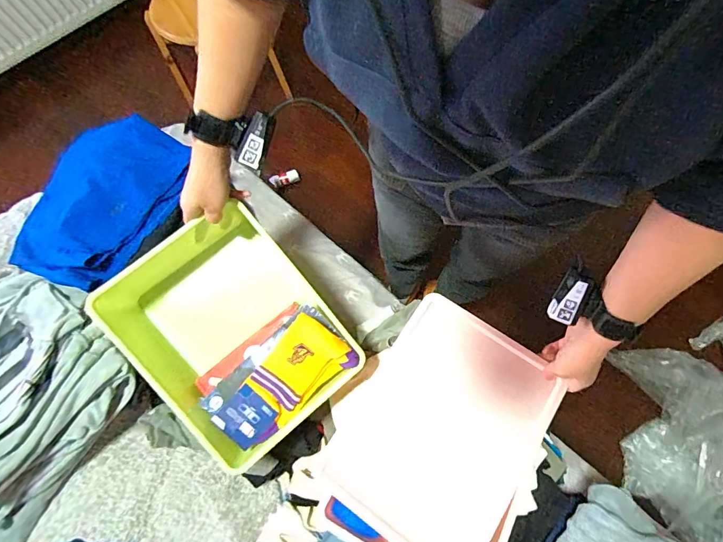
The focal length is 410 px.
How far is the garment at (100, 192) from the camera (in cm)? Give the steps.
Opposite edges: (143, 118), (52, 284)
Actual size ≈ 33.7 cm
Size in pixels = √((143 − 52)² + (284 − 118)²) = 189 px
Depth = focal length × actual size ÷ size in pixels = 410 × 33.7 ÷ 189 = 73.1 cm
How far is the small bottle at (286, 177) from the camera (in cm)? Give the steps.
Opposite edges: (269, 184), (300, 174)
Actual size ≈ 11.7 cm
Size in pixels = √((300 − 269)² + (184 − 174)²) = 33 px
Depth = focal length × actual size ÷ size in pixels = 410 × 11.7 ÷ 33 = 145.4 cm
